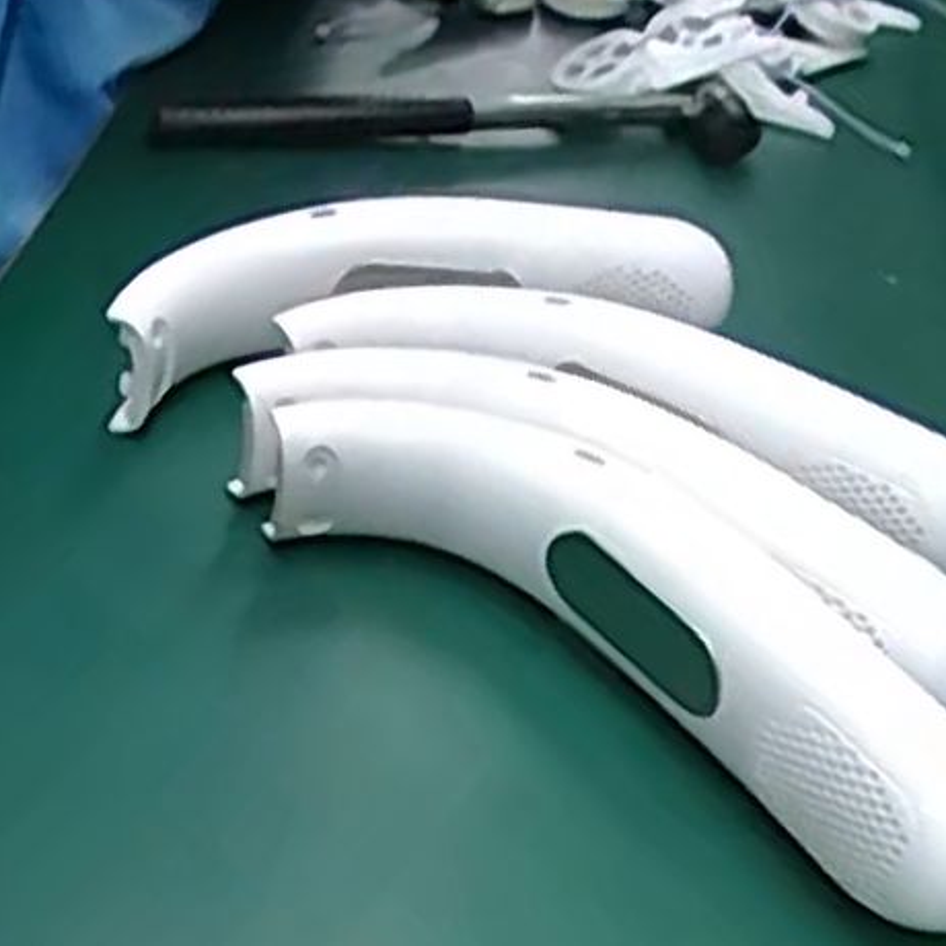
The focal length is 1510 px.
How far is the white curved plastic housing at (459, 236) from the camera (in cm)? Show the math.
Endpoints: (117, 339), (706, 232)
Real span ≈ 18.9 cm
Apparent span = √((706 − 117)² + (339 − 232)²) = 599 px
Distance = focal length × real span / apparent span = 1510 × 18.9 / 599 = 47.6 cm
